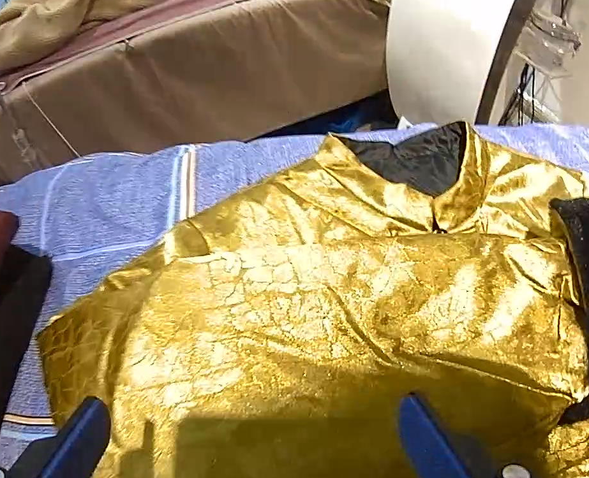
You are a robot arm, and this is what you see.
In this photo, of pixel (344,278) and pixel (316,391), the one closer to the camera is pixel (316,391).
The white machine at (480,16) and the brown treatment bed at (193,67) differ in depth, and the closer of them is the white machine.
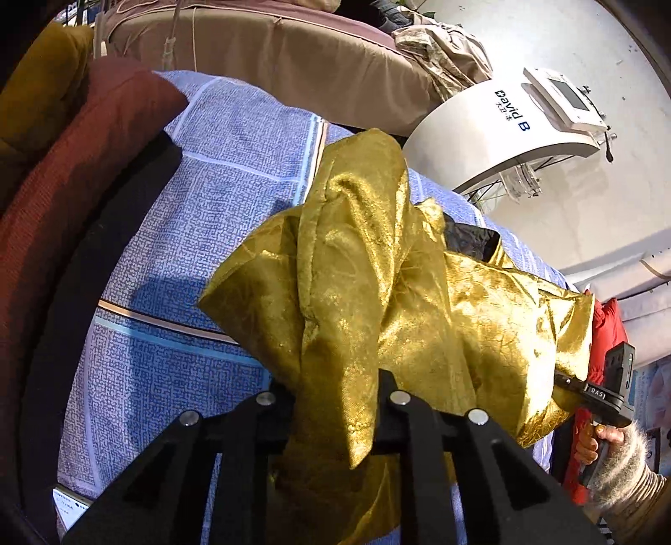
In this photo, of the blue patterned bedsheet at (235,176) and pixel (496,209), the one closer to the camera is the blue patterned bedsheet at (235,176).
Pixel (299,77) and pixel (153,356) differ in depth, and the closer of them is pixel (153,356).
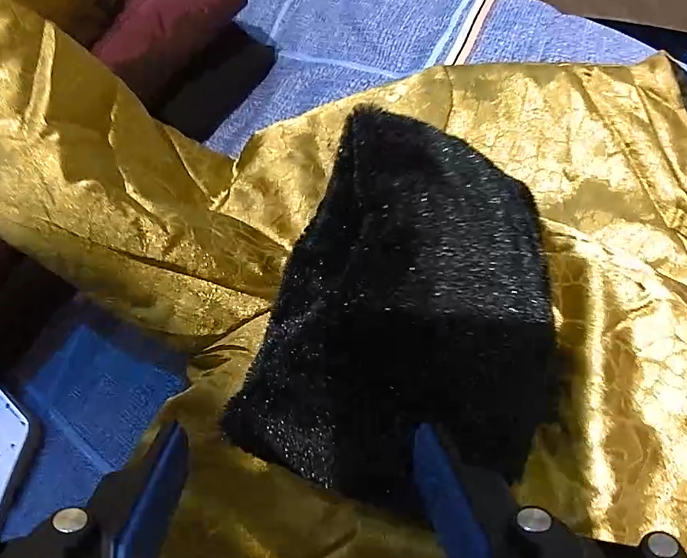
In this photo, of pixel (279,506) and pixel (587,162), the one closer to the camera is pixel (279,506).
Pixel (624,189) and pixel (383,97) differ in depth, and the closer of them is pixel (624,189).
